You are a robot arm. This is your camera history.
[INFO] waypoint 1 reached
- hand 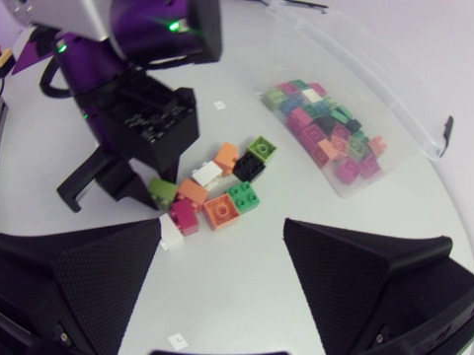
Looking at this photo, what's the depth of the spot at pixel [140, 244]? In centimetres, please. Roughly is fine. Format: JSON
{"answer_cm": 8}
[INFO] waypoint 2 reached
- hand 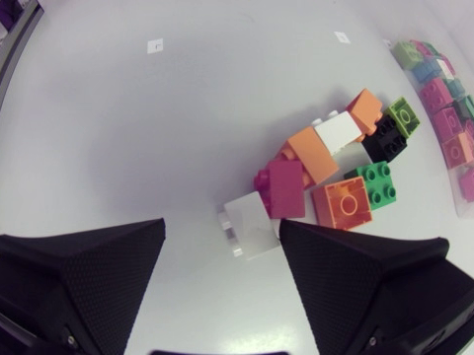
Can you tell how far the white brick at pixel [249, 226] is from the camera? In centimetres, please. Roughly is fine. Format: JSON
{"answer_cm": 11}
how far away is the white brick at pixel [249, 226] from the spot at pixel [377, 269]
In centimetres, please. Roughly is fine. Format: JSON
{"answer_cm": 7}
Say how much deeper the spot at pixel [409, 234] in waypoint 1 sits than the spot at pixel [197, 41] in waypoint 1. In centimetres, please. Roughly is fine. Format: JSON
{"answer_cm": 20}
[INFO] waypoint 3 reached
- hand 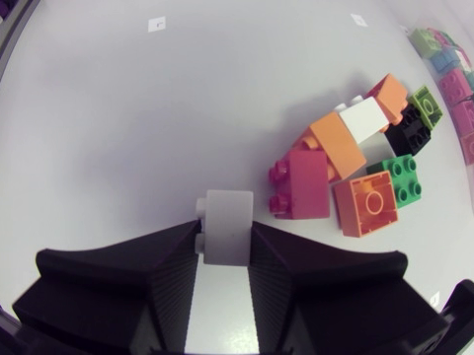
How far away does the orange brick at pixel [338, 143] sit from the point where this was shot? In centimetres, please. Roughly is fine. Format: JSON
{"answer_cm": 10}
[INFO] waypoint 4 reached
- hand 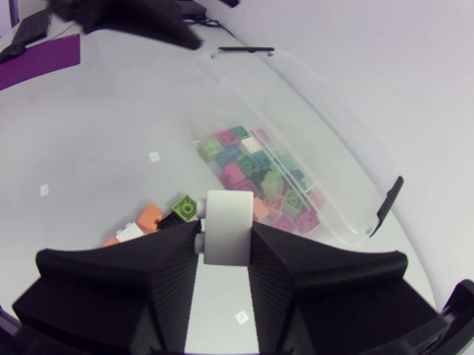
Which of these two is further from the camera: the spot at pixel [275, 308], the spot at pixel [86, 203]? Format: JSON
{"answer": "spot at pixel [86, 203]"}
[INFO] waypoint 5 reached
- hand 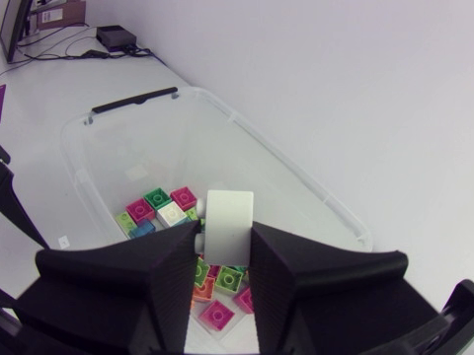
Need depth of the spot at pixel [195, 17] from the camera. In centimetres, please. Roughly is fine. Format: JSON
{"answer_cm": 53}
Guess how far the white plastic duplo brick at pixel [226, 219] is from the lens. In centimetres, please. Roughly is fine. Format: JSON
{"answer_cm": 9}
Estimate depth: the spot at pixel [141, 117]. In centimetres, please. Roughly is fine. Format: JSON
{"answer_cm": 23}
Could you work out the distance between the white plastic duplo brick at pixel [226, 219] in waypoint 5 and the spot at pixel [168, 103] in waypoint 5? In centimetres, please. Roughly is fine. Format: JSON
{"answer_cm": 20}
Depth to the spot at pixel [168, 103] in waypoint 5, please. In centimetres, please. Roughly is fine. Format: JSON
{"answer_cm": 25}
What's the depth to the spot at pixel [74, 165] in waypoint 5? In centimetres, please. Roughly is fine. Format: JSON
{"answer_cm": 14}
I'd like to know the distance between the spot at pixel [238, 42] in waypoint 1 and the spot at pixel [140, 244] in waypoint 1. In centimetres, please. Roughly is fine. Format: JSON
{"answer_cm": 54}
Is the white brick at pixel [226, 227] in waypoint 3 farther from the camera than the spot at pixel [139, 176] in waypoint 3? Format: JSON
{"answer": false}
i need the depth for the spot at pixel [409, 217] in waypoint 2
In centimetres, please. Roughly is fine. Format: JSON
{"answer_cm": 15}
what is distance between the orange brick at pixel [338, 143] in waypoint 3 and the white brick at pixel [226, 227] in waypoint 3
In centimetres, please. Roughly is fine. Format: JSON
{"answer_cm": 7}
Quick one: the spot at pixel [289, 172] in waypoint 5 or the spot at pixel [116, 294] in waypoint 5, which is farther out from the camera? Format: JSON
{"answer": "spot at pixel [289, 172] in waypoint 5"}
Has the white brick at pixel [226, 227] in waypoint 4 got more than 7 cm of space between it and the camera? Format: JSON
{"answer": true}
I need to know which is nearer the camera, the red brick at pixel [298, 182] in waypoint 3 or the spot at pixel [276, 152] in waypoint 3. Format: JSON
{"answer": "red brick at pixel [298, 182] in waypoint 3"}
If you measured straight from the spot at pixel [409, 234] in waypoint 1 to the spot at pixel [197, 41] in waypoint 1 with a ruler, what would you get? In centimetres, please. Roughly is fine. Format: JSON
{"answer_cm": 43}
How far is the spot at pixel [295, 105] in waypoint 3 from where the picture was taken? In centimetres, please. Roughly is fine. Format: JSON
{"answer_cm": 14}
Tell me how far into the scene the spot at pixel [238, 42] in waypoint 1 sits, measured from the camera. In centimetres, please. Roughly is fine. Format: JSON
{"answer_cm": 48}
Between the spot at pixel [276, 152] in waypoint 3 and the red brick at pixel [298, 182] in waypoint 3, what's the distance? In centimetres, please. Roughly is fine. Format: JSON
{"answer_cm": 4}
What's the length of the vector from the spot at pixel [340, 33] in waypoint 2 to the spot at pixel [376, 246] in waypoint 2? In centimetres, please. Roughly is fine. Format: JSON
{"answer_cm": 24}
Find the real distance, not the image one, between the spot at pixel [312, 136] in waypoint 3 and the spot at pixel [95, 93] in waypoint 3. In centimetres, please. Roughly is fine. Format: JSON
{"answer_cm": 15}
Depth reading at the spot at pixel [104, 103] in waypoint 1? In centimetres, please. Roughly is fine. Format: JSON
{"answer_cm": 13}
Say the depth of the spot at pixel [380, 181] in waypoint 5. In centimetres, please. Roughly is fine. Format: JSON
{"answer_cm": 38}
